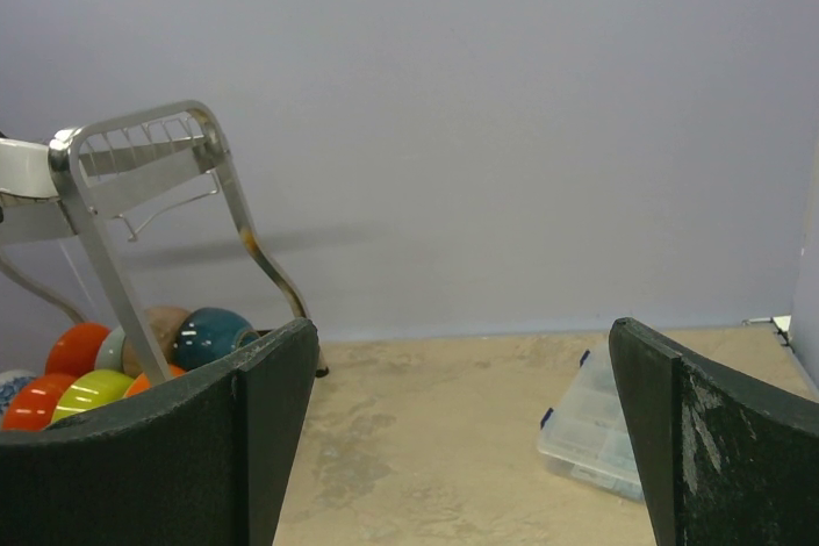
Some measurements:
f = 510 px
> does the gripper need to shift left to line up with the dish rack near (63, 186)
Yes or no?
Yes
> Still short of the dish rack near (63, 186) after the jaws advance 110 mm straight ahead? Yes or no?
Yes
